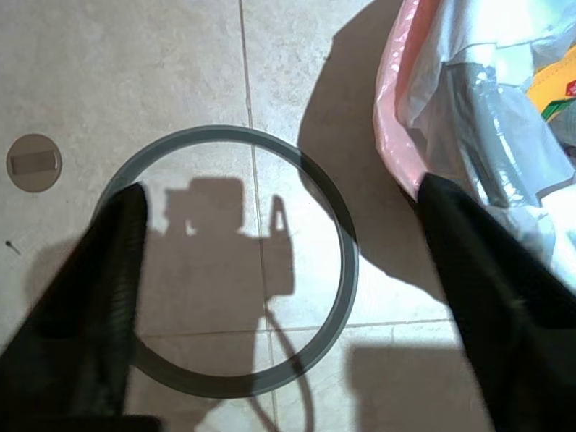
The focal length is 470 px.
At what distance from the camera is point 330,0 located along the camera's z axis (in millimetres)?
452

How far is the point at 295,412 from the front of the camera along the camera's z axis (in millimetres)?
455

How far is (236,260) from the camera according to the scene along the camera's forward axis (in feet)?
1.473

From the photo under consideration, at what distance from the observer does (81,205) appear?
44.4 centimetres

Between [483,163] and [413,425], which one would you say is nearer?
[483,163]

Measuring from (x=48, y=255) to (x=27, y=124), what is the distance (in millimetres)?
133

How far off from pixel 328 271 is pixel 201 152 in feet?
0.544

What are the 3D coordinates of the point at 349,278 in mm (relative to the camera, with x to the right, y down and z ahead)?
(55, 59, 449)

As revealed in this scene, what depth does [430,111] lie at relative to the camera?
19.4 cm

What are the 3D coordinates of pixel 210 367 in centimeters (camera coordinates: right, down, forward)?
(-7.7, 14.8, 45.3)

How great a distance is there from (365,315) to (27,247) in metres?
0.338

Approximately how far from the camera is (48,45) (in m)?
0.442

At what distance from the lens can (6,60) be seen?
44.0 cm

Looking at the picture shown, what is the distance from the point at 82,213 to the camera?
0.445 meters

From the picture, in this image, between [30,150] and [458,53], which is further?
[30,150]

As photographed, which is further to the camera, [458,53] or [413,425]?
[413,425]

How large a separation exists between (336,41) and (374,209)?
0.533ft

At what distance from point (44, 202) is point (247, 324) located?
0.234 metres

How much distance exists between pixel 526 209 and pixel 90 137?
15.70 inches

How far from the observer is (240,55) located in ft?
1.473

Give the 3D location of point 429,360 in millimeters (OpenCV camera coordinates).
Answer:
(129, 135, 452)
